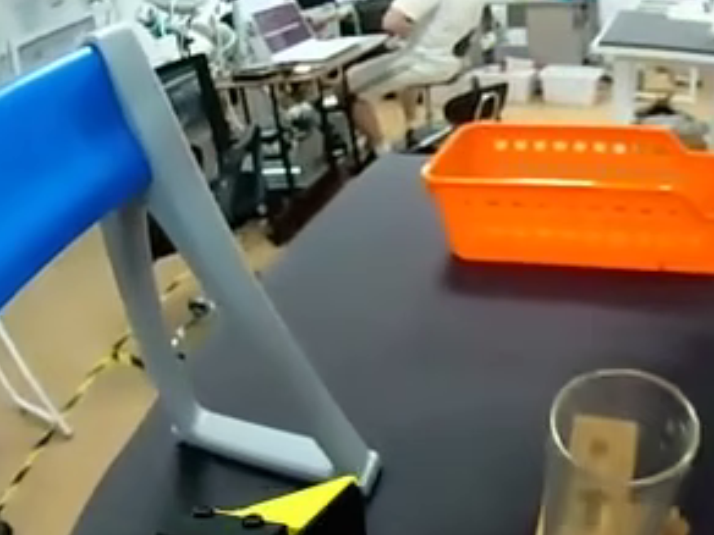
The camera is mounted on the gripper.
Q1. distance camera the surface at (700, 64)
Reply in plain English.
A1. Looking through the camera, the surface at (700, 64) is about 1.263 m away.

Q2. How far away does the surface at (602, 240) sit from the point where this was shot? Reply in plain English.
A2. The z-distance from the camera to the surface at (602, 240) is 0.398 m.

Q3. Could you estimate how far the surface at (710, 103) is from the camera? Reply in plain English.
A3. From the look of it, the surface at (710, 103) is 2.915 m from the camera.

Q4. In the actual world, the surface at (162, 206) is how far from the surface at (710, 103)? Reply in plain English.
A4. Measured point to point, the surface at (162, 206) and the surface at (710, 103) are 3.853 m apart.

